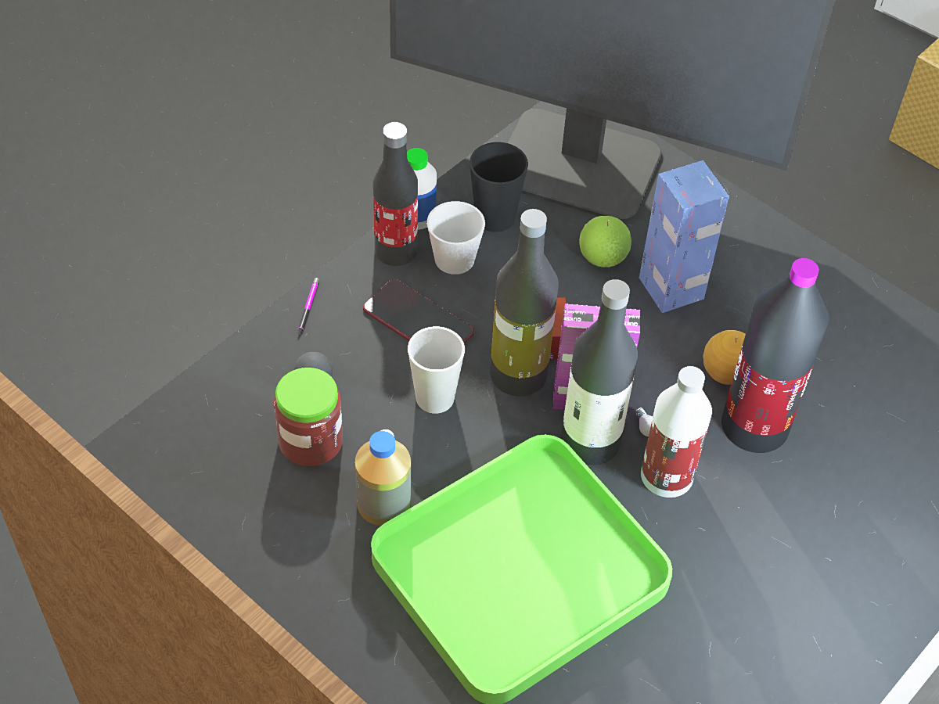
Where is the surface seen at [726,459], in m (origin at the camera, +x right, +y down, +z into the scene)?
(0.327, 0.137, 1.927)

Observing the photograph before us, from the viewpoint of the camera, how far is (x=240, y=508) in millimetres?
1859

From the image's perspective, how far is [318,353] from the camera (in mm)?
1951

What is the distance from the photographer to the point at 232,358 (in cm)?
199.8

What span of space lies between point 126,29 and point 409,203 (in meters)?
1.720

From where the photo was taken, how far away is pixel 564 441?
1916 mm

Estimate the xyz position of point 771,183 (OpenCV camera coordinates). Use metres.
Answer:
(0.649, -0.362, 3.253)

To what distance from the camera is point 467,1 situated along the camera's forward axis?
2.066m

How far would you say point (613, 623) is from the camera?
175.1cm

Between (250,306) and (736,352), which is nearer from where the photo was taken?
(736,352)

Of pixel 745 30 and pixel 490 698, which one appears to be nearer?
pixel 490 698

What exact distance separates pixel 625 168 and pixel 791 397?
52.2cm

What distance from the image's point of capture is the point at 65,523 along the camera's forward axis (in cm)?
166.7

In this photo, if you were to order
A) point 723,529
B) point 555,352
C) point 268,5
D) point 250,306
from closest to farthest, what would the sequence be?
1. point 723,529
2. point 555,352
3. point 250,306
4. point 268,5

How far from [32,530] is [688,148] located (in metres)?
1.919

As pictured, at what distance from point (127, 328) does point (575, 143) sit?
3.747 ft

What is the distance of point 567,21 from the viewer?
2029 millimetres
